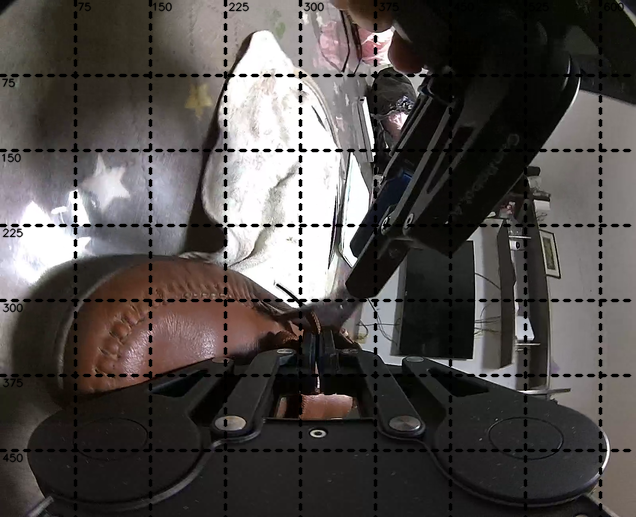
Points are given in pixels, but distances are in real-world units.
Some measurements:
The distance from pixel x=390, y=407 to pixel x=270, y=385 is 3 centimetres.
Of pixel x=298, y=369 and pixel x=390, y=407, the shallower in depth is pixel x=390, y=407.
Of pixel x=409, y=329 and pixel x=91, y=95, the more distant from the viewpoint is pixel x=409, y=329.
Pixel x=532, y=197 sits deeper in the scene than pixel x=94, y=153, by 197 centimetres.
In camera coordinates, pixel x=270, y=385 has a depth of 8 centimetres.
